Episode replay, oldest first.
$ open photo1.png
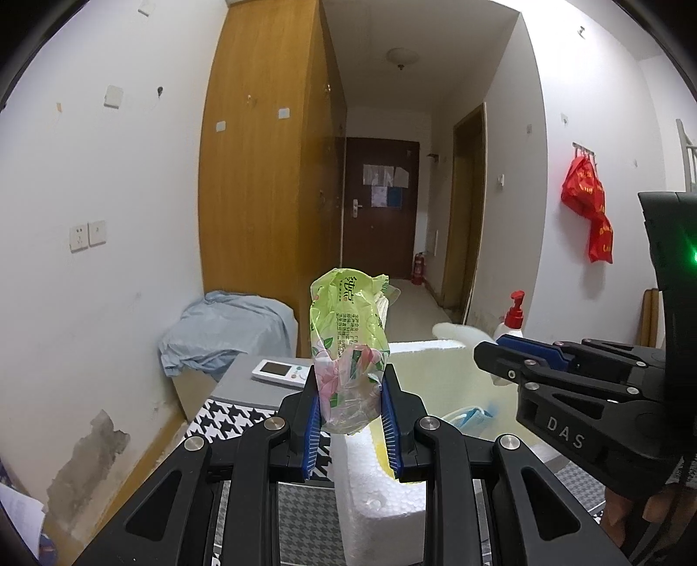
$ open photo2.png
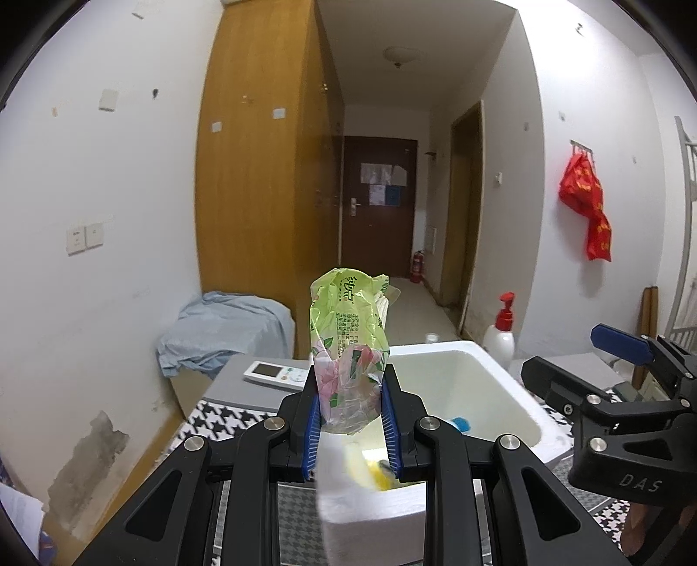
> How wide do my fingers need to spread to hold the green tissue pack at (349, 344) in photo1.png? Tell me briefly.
Width-wise, the green tissue pack at (349, 344) in photo1.png comes in at 3.4 centimeters.
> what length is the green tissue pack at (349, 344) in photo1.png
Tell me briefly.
The longest measurement of the green tissue pack at (349, 344) in photo1.png is around 7.6 centimeters.
